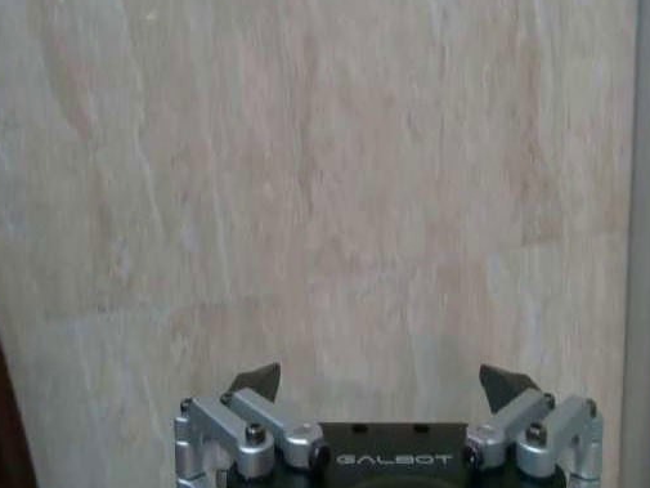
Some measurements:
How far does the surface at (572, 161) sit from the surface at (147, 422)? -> Best guess: 349 millimetres.
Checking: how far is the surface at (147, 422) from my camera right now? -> Close to 336 millimetres.
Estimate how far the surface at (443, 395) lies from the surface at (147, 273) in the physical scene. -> That's roughly 232 millimetres.
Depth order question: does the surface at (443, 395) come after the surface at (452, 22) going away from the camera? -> yes
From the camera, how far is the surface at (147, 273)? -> It's roughly 311 millimetres from the lens.
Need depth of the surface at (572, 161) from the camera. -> Maybe 281 millimetres.
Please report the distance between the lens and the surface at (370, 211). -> Roughly 295 millimetres from the viewpoint.
